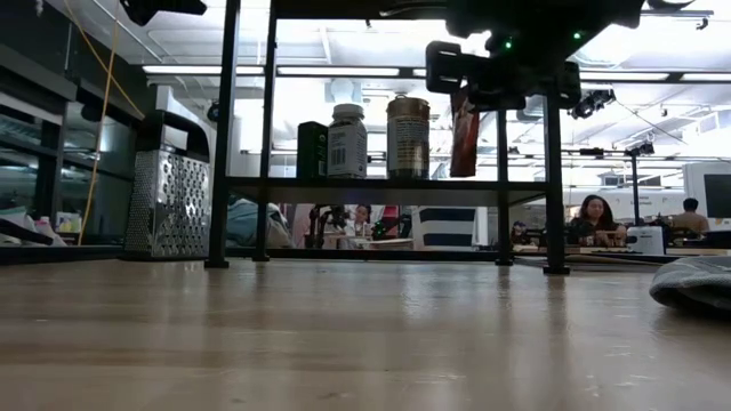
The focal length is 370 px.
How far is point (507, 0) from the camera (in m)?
0.283
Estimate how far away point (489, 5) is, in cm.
28.5
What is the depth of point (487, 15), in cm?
29.1
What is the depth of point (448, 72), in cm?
38.2
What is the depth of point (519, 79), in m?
0.371
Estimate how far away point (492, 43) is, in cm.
38.9
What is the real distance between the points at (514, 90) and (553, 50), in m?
0.068
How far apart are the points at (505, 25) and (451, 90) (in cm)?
9.4
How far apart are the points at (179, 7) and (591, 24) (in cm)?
38.3
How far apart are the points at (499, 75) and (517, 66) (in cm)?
3.3
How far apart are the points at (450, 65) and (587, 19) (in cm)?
12.7
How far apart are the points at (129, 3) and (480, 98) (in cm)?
39.6
